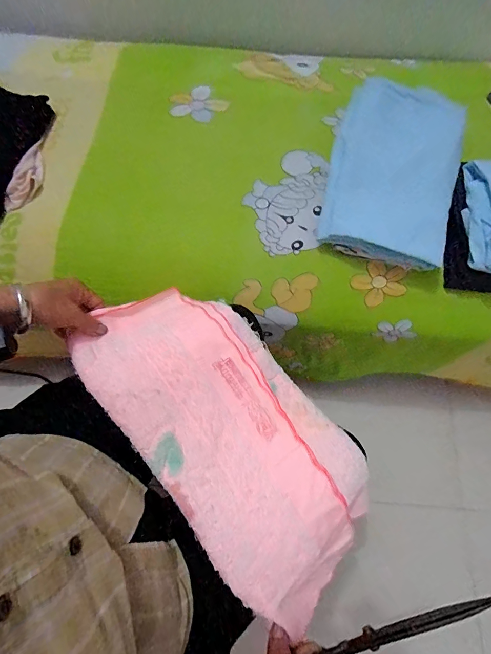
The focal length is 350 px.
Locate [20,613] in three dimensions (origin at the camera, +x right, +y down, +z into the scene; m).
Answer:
(-0.126, 0.162, 0.199)

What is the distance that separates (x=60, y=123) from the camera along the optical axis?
1.953 feet

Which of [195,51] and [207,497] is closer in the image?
[207,497]

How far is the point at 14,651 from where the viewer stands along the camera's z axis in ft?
0.608

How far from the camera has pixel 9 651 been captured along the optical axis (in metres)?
0.183

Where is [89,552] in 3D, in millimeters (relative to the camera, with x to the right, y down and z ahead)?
(-115, 167, 261)

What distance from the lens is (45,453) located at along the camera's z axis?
1.118 feet

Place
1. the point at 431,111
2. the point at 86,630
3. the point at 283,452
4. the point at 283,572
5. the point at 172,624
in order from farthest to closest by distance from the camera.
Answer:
the point at 431,111 → the point at 283,452 → the point at 283,572 → the point at 172,624 → the point at 86,630

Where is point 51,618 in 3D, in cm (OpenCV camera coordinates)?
(-11.5, 17.3, 21.0)

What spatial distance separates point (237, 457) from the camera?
421 mm

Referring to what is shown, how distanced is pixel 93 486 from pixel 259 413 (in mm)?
199

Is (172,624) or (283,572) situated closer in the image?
(172,624)

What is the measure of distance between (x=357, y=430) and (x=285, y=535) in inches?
22.10

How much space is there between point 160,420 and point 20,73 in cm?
71.0

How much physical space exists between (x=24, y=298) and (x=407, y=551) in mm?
800

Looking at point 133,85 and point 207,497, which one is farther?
point 133,85

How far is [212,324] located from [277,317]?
0.470ft

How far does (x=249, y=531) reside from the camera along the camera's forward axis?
38.1 cm

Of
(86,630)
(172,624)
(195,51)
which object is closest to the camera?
(86,630)

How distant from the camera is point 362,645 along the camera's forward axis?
0.347m

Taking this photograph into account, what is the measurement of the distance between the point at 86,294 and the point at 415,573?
75.7cm

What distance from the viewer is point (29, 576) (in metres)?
0.215

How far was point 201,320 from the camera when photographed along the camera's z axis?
18.13 inches
